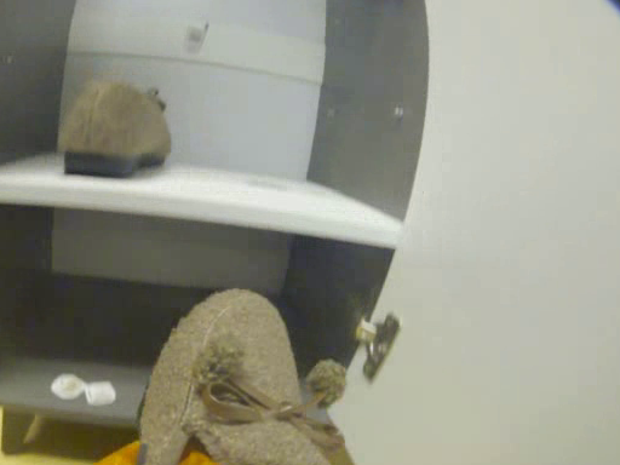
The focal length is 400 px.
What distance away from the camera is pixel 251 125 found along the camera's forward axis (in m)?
0.515

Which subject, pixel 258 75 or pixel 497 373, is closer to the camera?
pixel 497 373

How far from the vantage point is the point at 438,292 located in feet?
0.870

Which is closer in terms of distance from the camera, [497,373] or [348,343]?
[497,373]

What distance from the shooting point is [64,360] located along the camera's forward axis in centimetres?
29.6

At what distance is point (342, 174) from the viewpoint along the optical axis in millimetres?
459

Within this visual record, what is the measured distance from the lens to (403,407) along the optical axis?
10.26 inches

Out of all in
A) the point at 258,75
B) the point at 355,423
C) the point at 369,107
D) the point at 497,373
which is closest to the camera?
the point at 497,373

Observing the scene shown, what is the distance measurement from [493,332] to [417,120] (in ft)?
0.642

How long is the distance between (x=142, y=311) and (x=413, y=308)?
31.7cm

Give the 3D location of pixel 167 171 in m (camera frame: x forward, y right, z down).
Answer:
(0.367, -0.134, -0.071)

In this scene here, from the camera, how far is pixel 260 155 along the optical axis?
531mm

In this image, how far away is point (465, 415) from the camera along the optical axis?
0.684 feet

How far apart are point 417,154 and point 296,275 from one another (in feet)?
0.913

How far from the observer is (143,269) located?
0.510 m

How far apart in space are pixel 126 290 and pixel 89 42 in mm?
390

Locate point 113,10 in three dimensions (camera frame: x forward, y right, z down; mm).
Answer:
(409, -215, -357)

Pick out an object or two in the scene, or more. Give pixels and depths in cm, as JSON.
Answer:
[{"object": "fuzzy tan shoe", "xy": [113, 127], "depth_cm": 23.9}, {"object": "open grey wooden shoe cabinet", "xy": [6, 86], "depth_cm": 24.2}]
